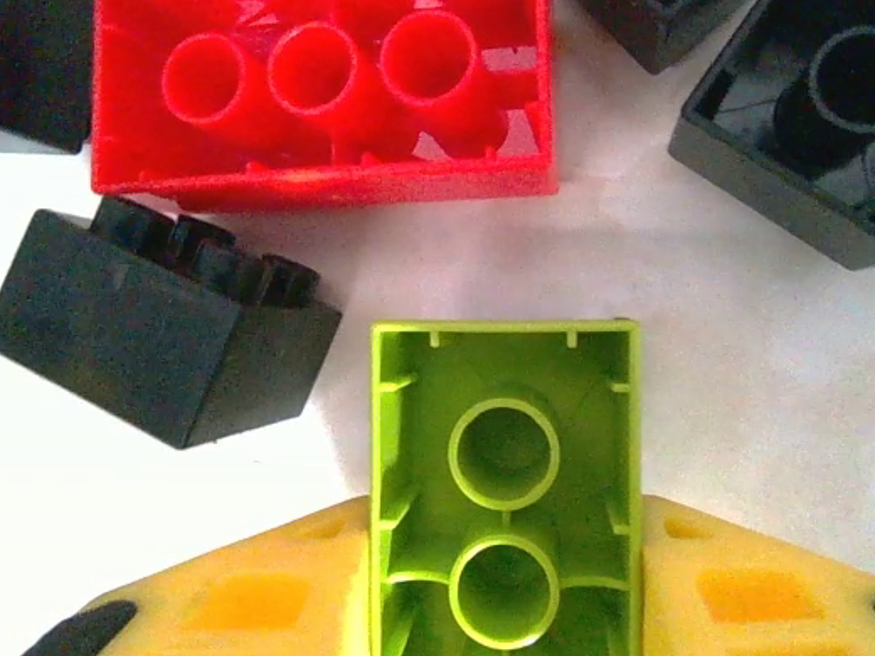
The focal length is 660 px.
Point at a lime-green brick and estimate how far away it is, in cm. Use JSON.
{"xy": [509, 453], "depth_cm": 9.0}
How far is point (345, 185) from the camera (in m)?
0.089
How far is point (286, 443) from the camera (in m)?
0.108
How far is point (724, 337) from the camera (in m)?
0.098
